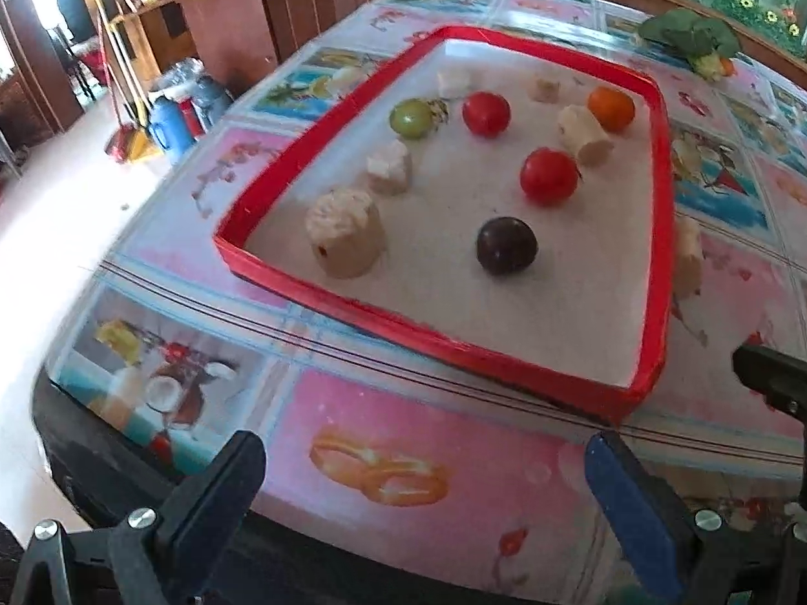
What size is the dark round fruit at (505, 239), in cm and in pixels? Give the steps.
Actual span ≈ 2.7 cm
Opposite edges: (503, 216), (509, 276)
Span in the image = √((509 - 503)² + (276 - 216)²) = 60 px
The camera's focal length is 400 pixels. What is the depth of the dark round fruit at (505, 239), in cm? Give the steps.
Depth = focal length × actual span / span in the image = 400 × 2.7 / 60 = 18.0 cm
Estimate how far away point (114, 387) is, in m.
0.16
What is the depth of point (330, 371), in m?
0.16
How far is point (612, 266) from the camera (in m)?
0.18
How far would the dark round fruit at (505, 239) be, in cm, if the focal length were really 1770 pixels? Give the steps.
Depth = focal length × actual span / span in the image = 1770 × 2.7 / 60 = 79.7 cm
